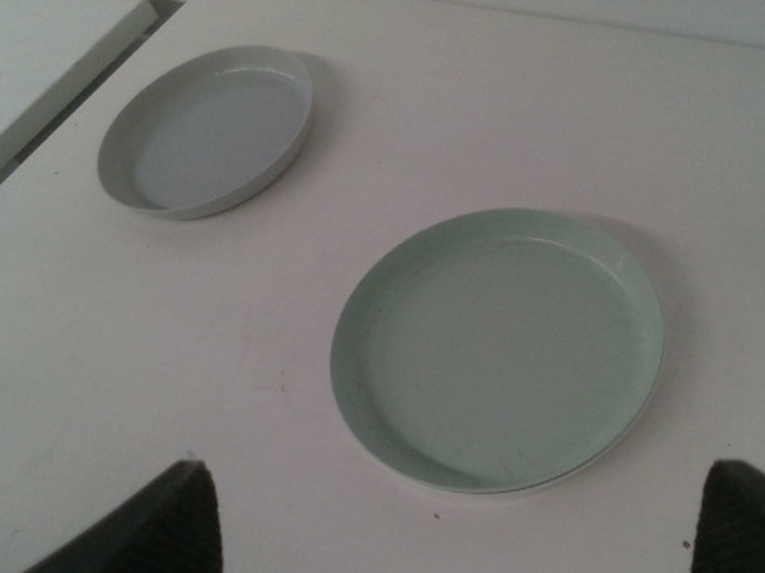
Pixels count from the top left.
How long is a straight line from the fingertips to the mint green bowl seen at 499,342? approx. 33.8 centimeters
